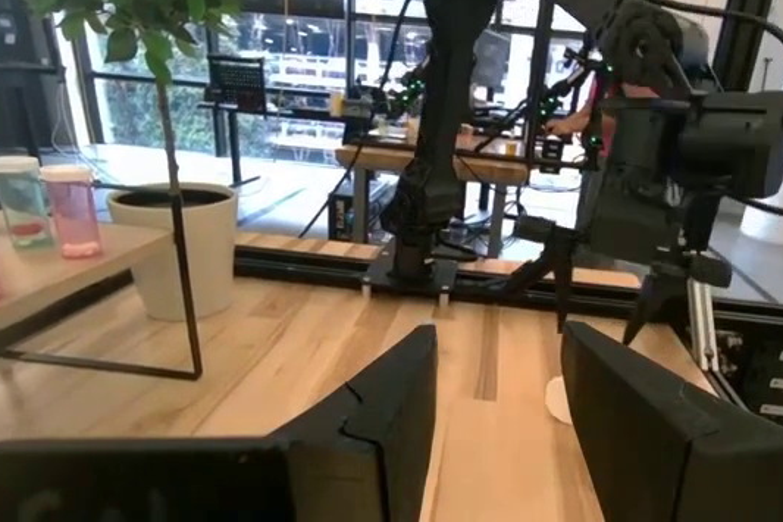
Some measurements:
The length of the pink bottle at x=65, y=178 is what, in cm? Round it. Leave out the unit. 6
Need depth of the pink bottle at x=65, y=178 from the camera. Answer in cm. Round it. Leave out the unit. 31
